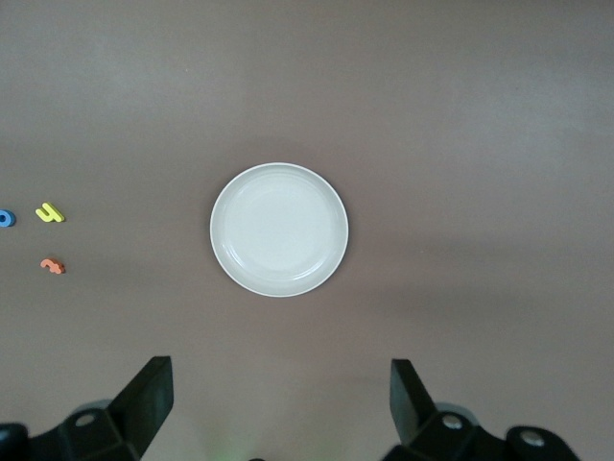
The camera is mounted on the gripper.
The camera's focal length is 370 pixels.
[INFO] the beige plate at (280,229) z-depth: 22 inches
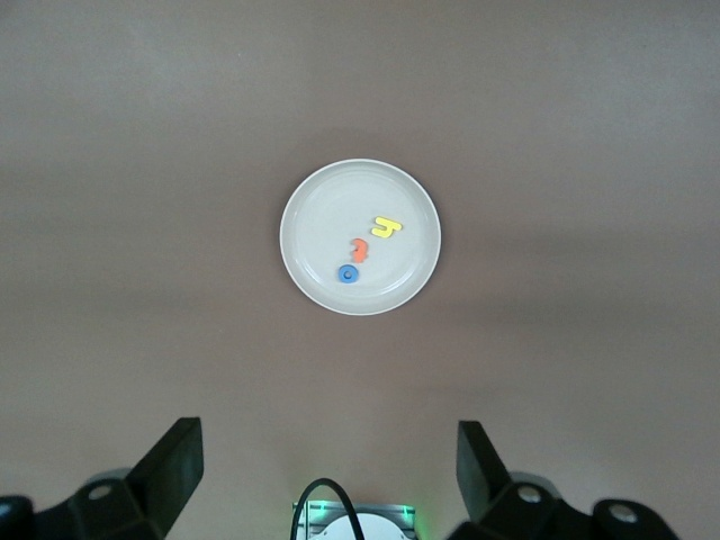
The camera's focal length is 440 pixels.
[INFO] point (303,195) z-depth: 21 inches
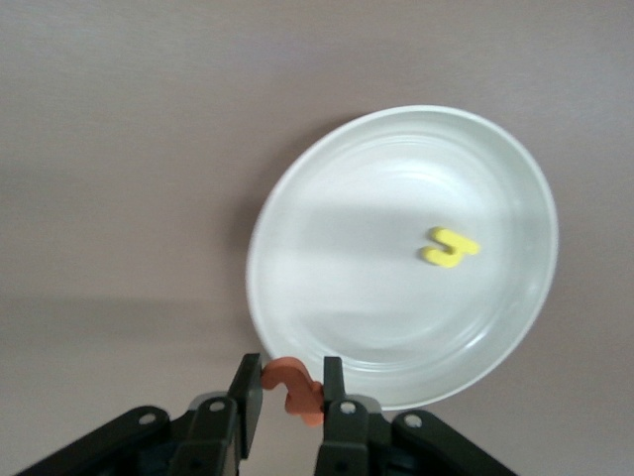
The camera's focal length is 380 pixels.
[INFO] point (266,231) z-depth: 9 inches
